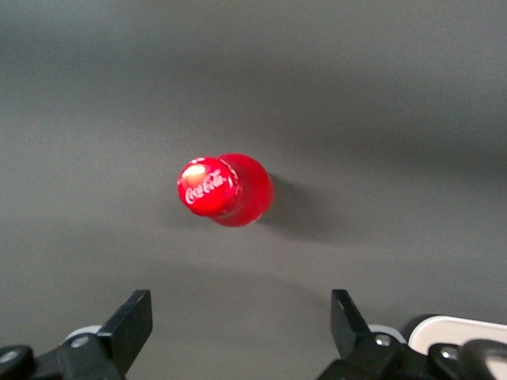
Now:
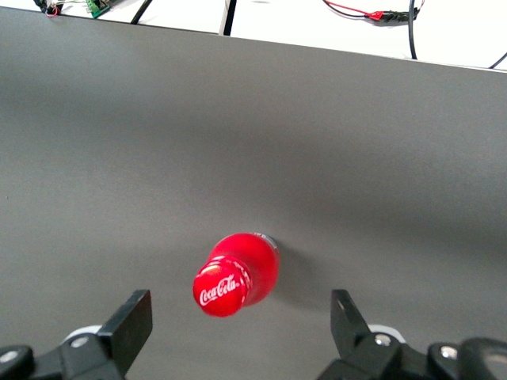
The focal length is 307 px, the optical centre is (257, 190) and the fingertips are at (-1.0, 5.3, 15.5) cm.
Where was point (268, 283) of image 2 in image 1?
[262, 202]
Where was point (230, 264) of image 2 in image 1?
[216, 162]
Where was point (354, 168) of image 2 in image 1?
[348, 94]
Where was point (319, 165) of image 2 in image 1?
[311, 93]
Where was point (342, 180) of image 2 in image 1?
[336, 108]
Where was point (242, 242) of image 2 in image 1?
[233, 159]
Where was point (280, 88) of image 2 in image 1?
[266, 13]
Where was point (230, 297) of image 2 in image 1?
[218, 193]
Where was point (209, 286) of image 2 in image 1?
[195, 183]
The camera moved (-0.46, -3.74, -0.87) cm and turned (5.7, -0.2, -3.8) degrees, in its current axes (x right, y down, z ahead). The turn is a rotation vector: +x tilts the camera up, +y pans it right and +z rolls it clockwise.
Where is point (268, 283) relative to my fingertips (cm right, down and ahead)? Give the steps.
Same point in image 1: (262, 202)
Lens distortion: small
Corrected for the turn = (262, 202) rotated by (-5.7, 0.2, 3.8) degrees = (261, 233)
Parallax in y = 233 - 283 = -50 px
Pixels from centre = 233 - 190 = 43 px
Depth = (focal length * move down - pixels from centre * move ahead) / parallax = (307 * (-3.74) - 43 * (-0.87)) / (-50) = (-1148.18 - (-37.41)) / (-50) = -1110.77 / (-50) = 22.2 cm
Right of the camera = (x - centre x) * depth / focal length = (268 - 257) * 22.2 / 307 = 0.8 cm
Down from the camera = (y - centre y) * depth / focal length = (283 - 190) * 22.2 / 307 = 6.7 cm
Offset = (right, down, depth) - fingertips = (0.8, 6.7, 22.2) - (-1.0, 5.3, 15.5) = (1.8, 1.4, 6.7) cm
Is that point where the fingertips would close? no
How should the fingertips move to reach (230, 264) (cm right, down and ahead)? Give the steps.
Same point in image 1: (216, 162)
Lens distortion: small
Corrected for the turn = (216, 162) rotated by (-5.7, 0.2, 3.8) degrees = (218, 190)
Parallax in y = 190 - 264 = -74 px
Pixels from centre = 190 - 190 = 0 px
Depth = (focal length * move down - pixels from centre * move ahead) / parallax = (307 * (-3.74) - 0 * (-0.87)) / (-74) = (-1148.18 - 0) / (-74) = -1148.18 / (-74) = 15.5 cm
Right of the camera = (x - centre x) * depth / focal length = (230 - 257) * 15.5 / 307 = -1.4 cm
Down from the camera = (y - centre y) * depth / focal length = (264 - 190) * 15.5 / 307 = 3.7 cm
Offset = (right, down, depth) - fingertips = (-1.4, 3.7, 15.5) - (-1.0, 5.3, 15.5) = (-0.4, -1.6, 0.0) cm
Is that point where the fingertips would close? maybe
